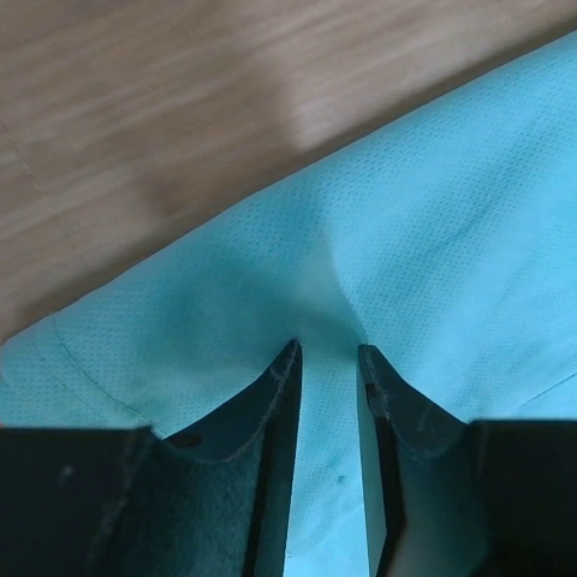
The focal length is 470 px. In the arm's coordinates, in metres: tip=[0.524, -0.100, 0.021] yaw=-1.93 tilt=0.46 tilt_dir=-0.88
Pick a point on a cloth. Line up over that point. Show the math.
Cloth: pixel (521, 237)
Spot straight below the gripper: (330, 348)
Error right in the image: about 0.058 m
Error up in the image: about 0.034 m
Image right, in the arm's axes = (cos(yaw), sin(yaw)) = (cos(-1.93), sin(-1.93)) = (-0.352, -0.936)
Image up, in the arm's axes = (-sin(yaw), cos(yaw)) = (0.936, -0.352)
Move = error right * image right + error up * image up = 0.058 * (-0.352, -0.936) + 0.034 * (0.936, -0.352) = (0.011, -0.066) m
Goal = tip + move = (0.524, -0.100) + (0.011, -0.066) = (0.535, -0.166) m
Length of the move = sqrt(0.011^2 + (-0.066)^2) = 0.067 m
Lined up already (within 0.02 m)? 0.067 >= 0.02, so no
